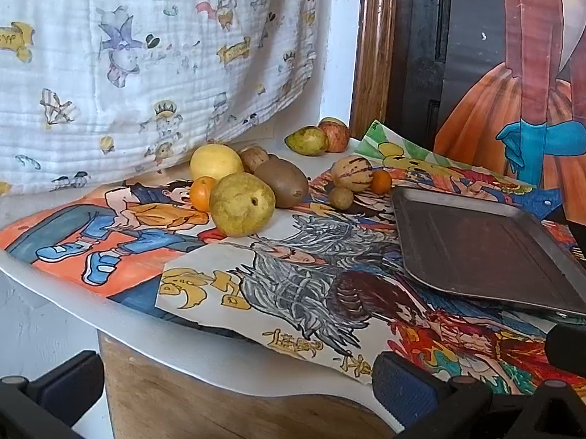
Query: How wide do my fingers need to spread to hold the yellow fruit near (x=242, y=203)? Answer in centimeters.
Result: I'd say 5.3 centimeters.
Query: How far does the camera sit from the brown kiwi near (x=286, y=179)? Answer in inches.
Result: Its depth is about 16.4 inches.
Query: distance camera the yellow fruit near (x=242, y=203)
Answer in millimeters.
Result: It's roughly 330 millimeters from the lens.
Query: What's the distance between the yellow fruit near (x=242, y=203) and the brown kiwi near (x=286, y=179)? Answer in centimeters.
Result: Roughly 10.2 centimeters in a straight line.
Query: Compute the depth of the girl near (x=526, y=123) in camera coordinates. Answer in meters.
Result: 0.806 meters from the camera.
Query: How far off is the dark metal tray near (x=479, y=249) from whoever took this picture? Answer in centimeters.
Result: Looks like 37.7 centimeters.
